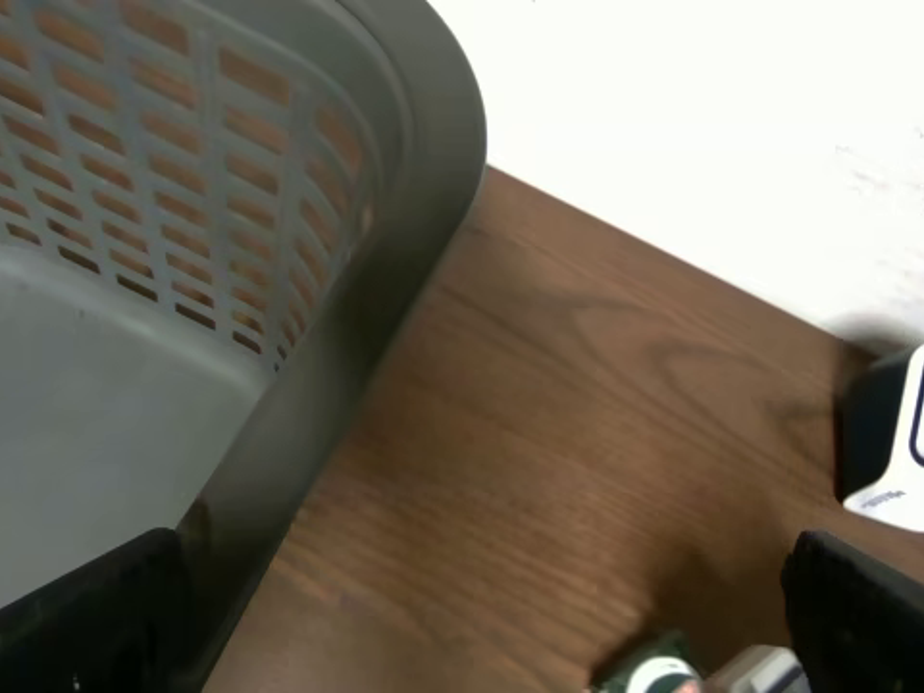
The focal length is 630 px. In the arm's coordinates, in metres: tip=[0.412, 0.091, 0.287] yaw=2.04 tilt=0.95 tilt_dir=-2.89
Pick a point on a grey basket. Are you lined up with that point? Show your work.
Grey basket: pixel (141, 160)
Where the gripper would land if lowered straight down: (324, 632)
Error right in the image ≈ -0.104 m
Error up in the image ≈ 0.167 m
Image right, in the arm's axes = (cos(yaw), sin(yaw)) = (cos(2.04), sin(2.04)) = (-0.452, 0.892)
Image up, in the arm's axes = (-sin(yaw), cos(yaw)) = (-0.892, -0.452)
Move = error right × image right + error up × image up = -0.104 × (-0.452, 0.892) + 0.167 × (-0.892, -0.452) = (-0.102, -0.168) m
New position = tip + move = (0.412, 0.091) + (-0.102, -0.168) = (0.310, -0.077) m
Length of the move = √((-0.102)² + (-0.168)²) = 0.197 m
Lined up (within 0.02 m)? 0.197 ≥ 0.02, so no
